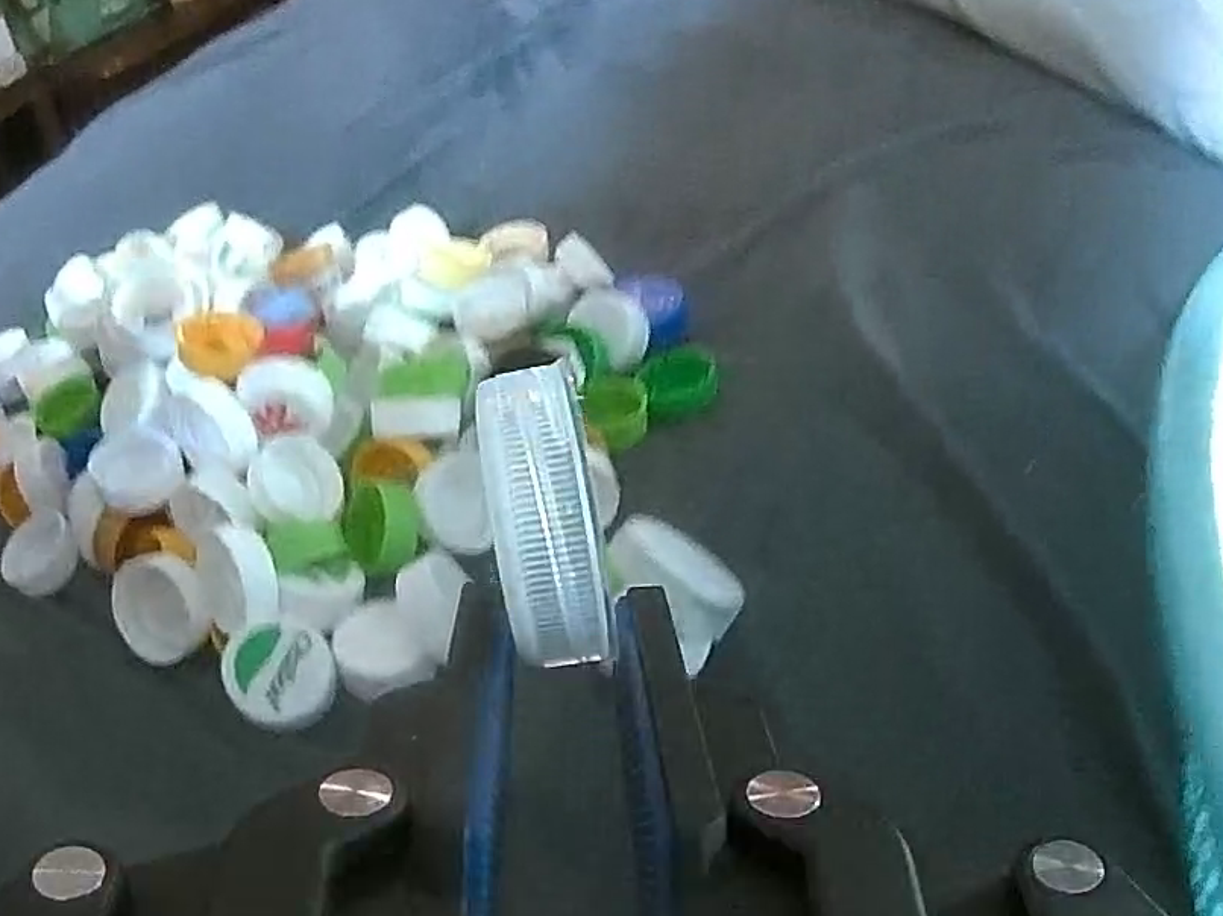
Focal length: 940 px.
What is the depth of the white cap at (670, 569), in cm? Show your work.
True span ≈ 4.0 cm
Edge pixels: (633, 519), (720, 636)
Span in the image = √((720 − 633)² + (636 − 519)²) = 146 px
Depth = focal length × true span ÷ span in the image = 940 × 4.0 ÷ 146 = 25.8 cm
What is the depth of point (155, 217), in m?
0.530
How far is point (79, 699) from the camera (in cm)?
24.8
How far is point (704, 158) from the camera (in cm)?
48.8
